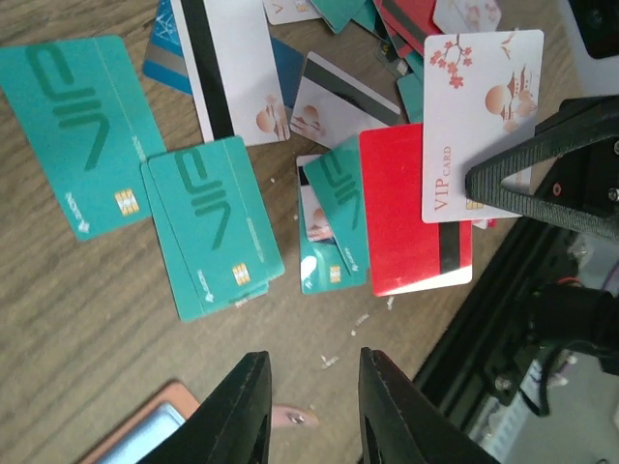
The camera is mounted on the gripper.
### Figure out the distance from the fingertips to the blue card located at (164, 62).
The blue card located at (164, 62) is 17.4 centimeters away.

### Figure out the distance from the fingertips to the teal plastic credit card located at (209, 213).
The teal plastic credit card located at (209, 213) is 13.5 centimeters away.

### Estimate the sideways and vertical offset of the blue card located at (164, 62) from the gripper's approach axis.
To line the gripper up with the blue card located at (164, 62) in its own frame, it should move 7.6 centimeters to the left and 7.1 centimeters up.

